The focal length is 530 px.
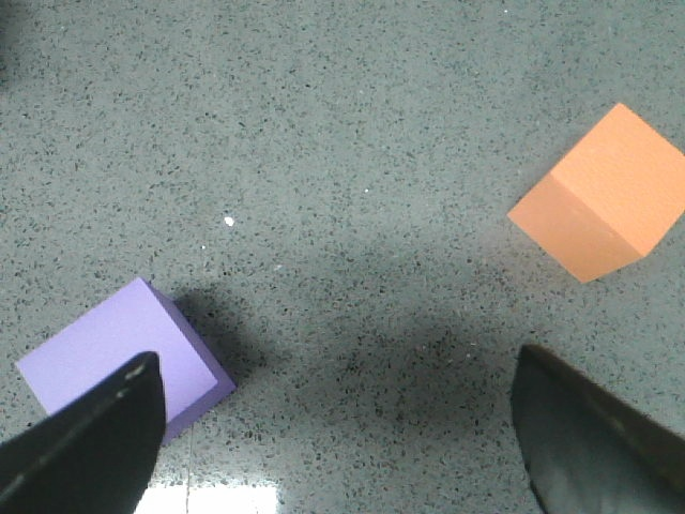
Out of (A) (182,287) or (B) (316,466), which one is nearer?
(B) (316,466)

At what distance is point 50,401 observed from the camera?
0.219 meters

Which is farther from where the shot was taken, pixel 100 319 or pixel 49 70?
pixel 49 70

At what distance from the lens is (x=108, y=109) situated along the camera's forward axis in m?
0.324

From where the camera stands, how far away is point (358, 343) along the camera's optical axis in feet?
0.963

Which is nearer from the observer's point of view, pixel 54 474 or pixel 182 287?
pixel 54 474

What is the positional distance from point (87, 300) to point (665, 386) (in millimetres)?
324

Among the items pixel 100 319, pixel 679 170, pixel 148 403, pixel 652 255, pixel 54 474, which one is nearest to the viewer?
pixel 54 474

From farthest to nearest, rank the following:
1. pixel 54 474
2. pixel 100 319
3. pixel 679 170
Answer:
pixel 679 170 → pixel 100 319 → pixel 54 474

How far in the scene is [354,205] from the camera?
1.039ft

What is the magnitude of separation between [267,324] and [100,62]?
0.645ft

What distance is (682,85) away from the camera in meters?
0.358

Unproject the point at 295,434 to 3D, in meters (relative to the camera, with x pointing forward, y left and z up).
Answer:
(0.278, 0.023, -0.099)

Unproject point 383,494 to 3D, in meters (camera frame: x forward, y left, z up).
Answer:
(0.272, -0.023, -0.128)

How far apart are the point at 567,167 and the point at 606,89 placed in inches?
4.95

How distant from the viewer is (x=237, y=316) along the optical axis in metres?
0.293

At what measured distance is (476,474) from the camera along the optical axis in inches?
10.95

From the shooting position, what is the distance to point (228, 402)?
280mm

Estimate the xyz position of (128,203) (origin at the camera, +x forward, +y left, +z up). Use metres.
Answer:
(0.307, 0.122, 0.024)

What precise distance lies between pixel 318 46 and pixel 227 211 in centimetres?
12.7

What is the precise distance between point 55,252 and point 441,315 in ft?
0.721

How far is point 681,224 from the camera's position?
0.327m

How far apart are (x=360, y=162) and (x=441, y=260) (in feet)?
0.256
